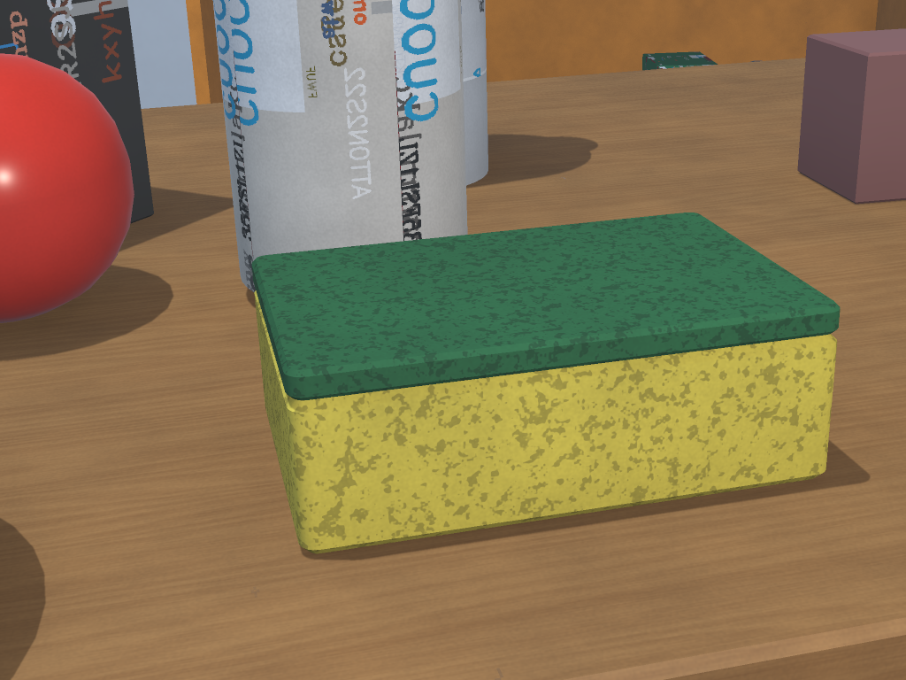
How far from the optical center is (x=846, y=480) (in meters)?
0.260

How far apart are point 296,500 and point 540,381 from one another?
0.051 metres

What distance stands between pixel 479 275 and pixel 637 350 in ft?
0.149

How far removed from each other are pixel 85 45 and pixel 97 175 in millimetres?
99

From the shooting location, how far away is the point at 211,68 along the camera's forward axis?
145.5 cm

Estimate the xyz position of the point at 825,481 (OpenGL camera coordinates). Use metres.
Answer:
(0.077, -0.029, -0.260)

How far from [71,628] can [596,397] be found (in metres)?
0.104

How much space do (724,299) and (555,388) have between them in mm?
41

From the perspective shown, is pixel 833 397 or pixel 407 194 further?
pixel 407 194

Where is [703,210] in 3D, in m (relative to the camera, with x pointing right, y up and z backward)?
(0.089, 0.046, -0.446)

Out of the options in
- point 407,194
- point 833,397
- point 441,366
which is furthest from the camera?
point 407,194

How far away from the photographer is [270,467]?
0.897ft

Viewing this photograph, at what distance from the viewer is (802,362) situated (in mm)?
248

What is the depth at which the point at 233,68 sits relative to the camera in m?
0.338

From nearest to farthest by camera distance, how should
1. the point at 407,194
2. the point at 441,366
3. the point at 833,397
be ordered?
the point at 441,366 < the point at 833,397 < the point at 407,194

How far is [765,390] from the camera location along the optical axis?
248 mm

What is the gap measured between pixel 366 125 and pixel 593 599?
0.513ft

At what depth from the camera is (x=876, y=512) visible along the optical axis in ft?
0.813

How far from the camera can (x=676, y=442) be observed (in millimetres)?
248

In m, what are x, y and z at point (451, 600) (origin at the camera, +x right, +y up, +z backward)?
(0.000, -0.046, -0.224)

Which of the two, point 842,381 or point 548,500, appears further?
point 842,381

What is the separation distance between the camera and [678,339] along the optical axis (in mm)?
239
